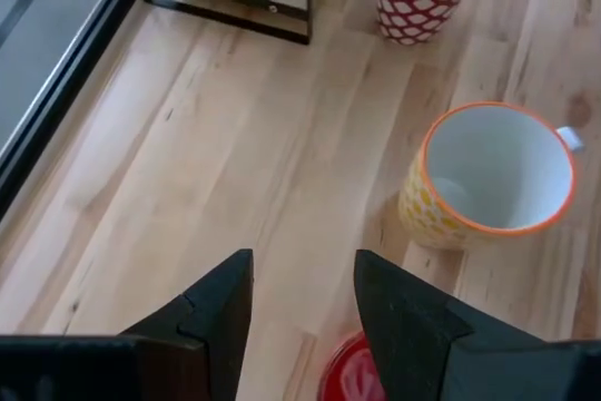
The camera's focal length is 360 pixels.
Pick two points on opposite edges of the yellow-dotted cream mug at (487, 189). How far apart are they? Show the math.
Real span ≈ 8.7 cm
Endpoints: (478, 242), (502, 104)
Apparent span = sqrt((502 - 478)^2 + (242 - 104)^2) = 140 px
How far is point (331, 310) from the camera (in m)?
0.293
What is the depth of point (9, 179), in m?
0.345
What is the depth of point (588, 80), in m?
0.334
